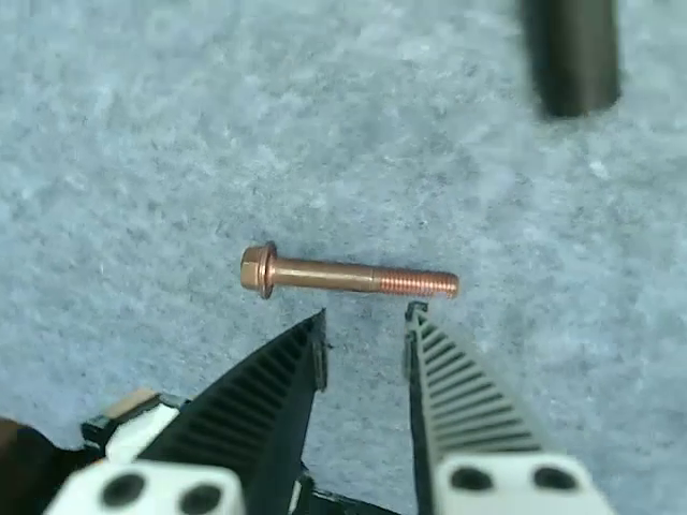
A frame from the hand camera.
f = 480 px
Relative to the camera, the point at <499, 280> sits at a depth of 17 cm.
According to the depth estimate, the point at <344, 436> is 24 cm from the camera.
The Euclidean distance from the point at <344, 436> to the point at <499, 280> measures 12 cm.
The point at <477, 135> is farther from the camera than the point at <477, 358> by 4 cm.
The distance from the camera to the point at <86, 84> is 15 cm.
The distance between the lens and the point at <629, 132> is 13 cm.
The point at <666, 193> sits 14 cm from the camera.
